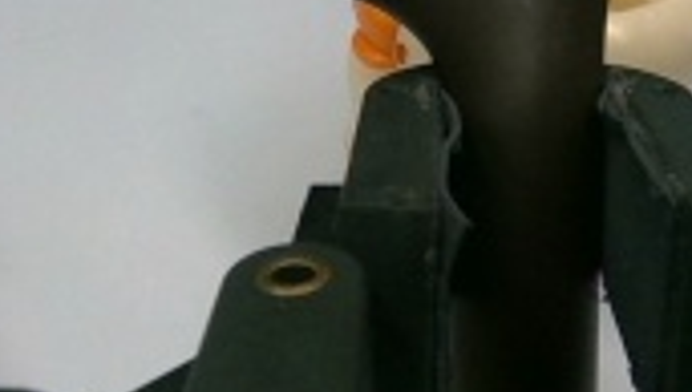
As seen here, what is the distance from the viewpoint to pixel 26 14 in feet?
1.174

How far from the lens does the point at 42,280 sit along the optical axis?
10.70 inches

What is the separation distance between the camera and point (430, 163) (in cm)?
7.7

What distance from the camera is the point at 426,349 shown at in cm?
7.6

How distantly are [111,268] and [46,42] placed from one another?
11.7cm

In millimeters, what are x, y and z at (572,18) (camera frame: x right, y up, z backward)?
(22, 17, -82)

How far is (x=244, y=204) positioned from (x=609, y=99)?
0.213m

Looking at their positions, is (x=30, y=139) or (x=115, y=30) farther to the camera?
(x=115, y=30)

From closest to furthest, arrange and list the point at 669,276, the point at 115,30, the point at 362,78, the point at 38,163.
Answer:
1. the point at 669,276
2. the point at 362,78
3. the point at 38,163
4. the point at 115,30

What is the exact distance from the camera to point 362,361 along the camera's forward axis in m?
0.063

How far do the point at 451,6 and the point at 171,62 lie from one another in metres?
0.271

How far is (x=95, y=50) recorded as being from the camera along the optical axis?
0.344 meters

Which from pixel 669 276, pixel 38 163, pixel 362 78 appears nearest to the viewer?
pixel 669 276

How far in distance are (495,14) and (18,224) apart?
0.236 metres

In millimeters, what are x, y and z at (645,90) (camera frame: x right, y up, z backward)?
(32, 11, -89)

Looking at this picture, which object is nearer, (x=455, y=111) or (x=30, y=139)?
(x=455, y=111)

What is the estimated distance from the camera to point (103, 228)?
0.937 feet

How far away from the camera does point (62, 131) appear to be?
0.314 meters

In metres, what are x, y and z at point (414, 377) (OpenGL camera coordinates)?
(0.006, -0.015, -0.077)

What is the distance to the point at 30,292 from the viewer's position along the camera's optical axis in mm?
269

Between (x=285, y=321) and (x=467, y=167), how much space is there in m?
0.030

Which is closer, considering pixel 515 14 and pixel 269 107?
pixel 515 14
